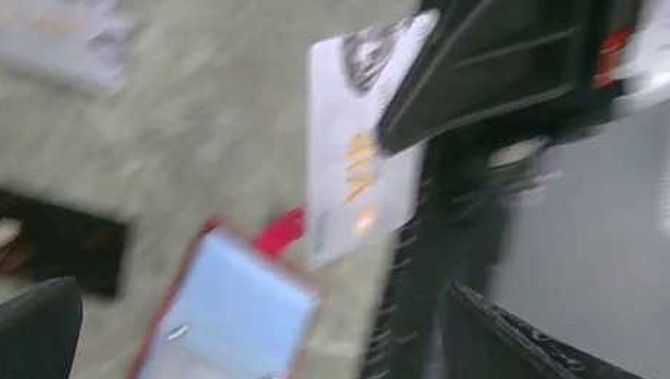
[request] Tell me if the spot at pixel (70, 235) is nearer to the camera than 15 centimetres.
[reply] no
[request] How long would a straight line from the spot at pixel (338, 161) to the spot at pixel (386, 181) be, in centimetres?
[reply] 2.9 centimetres
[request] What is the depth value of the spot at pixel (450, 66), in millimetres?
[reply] 224 millimetres
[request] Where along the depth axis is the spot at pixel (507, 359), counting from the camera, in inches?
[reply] 4.2 inches
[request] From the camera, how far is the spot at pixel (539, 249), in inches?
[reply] 25.7 inches
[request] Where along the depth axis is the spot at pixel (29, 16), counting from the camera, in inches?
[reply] 14.5 inches
